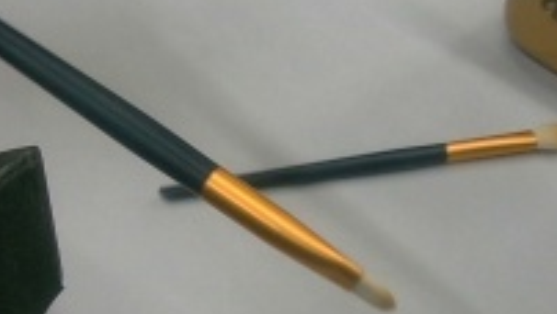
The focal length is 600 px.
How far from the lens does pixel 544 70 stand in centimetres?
25.3

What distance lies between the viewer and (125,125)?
0.399 ft

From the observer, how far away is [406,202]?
217mm

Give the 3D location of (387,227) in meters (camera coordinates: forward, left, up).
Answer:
(0.212, -0.039, -0.025)

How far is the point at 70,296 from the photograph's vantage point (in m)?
0.210

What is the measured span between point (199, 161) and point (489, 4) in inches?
8.50

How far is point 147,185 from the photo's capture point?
23.7cm

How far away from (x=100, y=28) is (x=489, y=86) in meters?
0.190

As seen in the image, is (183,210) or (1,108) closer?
(183,210)

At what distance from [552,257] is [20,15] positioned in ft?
0.927

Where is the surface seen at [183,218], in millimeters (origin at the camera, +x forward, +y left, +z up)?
(224, 35, -23)

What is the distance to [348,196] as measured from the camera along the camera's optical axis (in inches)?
8.74

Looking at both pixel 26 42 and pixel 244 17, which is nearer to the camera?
pixel 26 42

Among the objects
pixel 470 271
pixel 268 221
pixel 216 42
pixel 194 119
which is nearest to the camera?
pixel 268 221

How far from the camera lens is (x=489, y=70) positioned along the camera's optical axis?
0.839ft

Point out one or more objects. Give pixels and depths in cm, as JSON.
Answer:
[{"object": "held brush", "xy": [279, 224], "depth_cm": 11.4}]

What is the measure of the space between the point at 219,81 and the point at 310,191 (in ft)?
0.249

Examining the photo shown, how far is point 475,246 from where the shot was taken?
202mm
